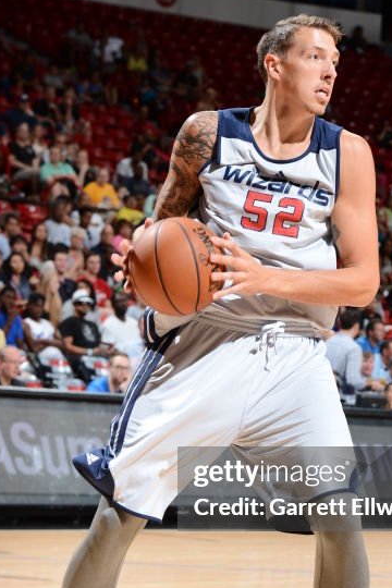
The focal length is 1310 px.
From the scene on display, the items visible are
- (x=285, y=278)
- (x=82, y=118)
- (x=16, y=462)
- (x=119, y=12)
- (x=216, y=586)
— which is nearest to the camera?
(x=285, y=278)

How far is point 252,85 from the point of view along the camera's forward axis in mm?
22410

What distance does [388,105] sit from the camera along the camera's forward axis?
77.0 feet

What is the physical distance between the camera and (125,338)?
471 inches

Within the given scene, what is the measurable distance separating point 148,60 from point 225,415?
60.6ft

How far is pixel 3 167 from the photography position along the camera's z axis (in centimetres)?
1579

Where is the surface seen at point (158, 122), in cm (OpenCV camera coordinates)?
(-57, -263, 2022)

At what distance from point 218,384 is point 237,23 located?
2231 cm

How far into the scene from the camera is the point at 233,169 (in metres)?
3.87

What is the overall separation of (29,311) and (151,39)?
1229 centimetres

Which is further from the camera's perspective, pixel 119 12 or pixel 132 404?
pixel 119 12

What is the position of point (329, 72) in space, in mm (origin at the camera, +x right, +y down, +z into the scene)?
(399, -663, 3914)

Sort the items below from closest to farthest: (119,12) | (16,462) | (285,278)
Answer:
(285,278) < (16,462) < (119,12)

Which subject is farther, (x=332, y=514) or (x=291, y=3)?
(x=291, y=3)

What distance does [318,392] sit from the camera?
378 centimetres

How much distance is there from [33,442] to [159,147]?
923 centimetres

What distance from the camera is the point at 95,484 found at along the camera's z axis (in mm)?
3720

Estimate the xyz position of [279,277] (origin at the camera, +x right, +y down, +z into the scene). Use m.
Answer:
(0.23, -0.05, 3.63)

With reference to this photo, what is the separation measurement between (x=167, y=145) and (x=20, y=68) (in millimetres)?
2422

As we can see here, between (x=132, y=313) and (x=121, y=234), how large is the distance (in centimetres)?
187

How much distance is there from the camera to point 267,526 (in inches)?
484

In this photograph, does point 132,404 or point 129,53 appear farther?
point 129,53

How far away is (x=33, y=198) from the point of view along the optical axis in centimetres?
1546
